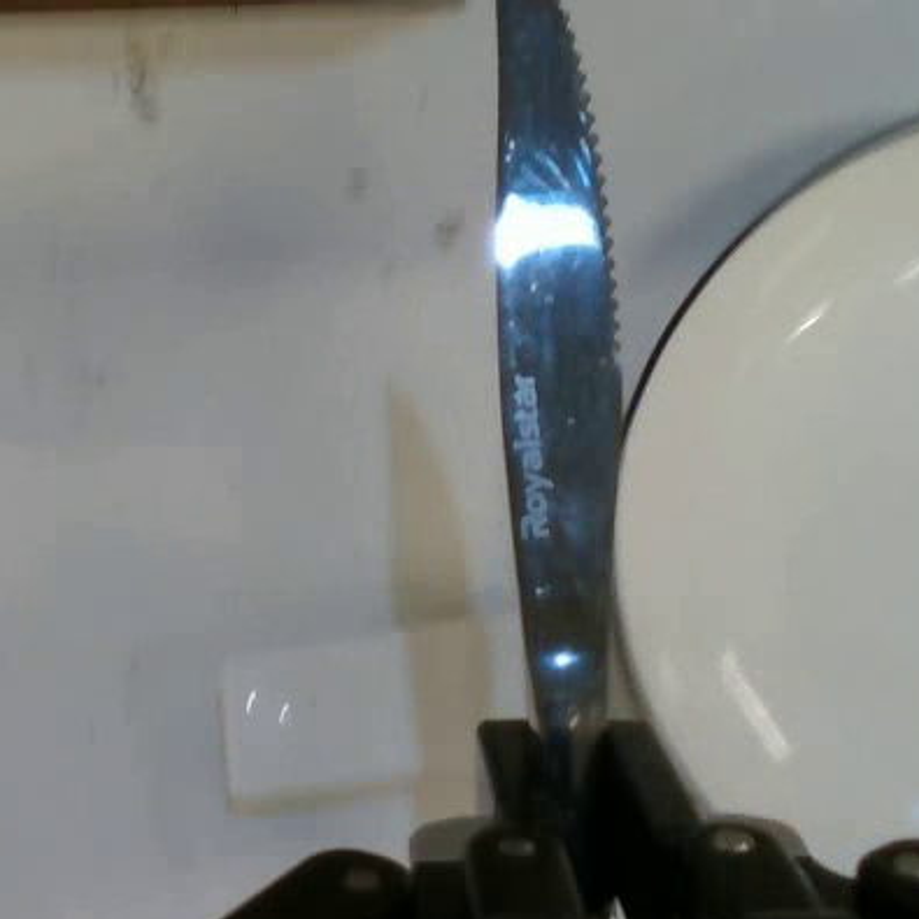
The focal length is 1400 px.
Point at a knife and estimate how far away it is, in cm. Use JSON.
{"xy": [550, 396], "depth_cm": 17.1}
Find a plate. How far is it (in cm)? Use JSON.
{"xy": [852, 536], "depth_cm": 29.7}
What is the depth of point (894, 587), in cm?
29.3
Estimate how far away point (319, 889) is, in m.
0.131
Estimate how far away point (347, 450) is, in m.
0.333
